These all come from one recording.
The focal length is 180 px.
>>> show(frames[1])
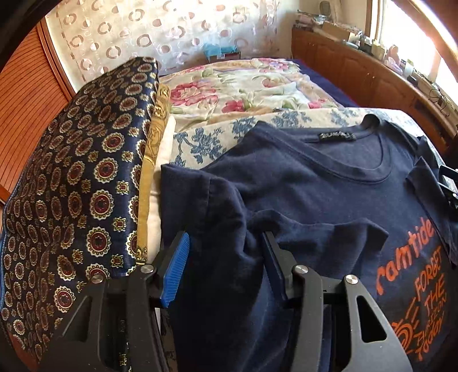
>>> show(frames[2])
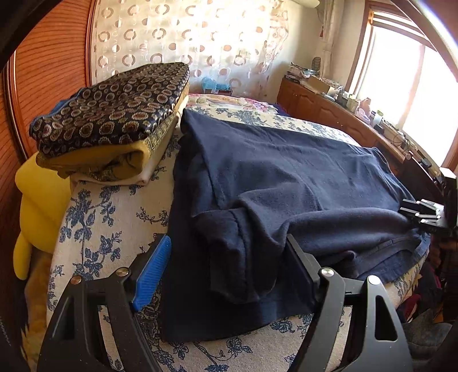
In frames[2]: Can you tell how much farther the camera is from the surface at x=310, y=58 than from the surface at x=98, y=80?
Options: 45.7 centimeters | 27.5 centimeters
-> 27.5 centimeters
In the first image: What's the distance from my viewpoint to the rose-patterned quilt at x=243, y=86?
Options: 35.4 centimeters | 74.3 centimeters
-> 74.3 centimeters
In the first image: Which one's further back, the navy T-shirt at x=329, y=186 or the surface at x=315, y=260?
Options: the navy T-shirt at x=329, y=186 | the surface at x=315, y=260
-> the navy T-shirt at x=329, y=186
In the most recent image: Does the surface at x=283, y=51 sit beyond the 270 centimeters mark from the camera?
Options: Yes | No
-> No
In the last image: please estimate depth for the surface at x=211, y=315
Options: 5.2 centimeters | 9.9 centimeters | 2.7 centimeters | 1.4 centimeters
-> 9.9 centimeters
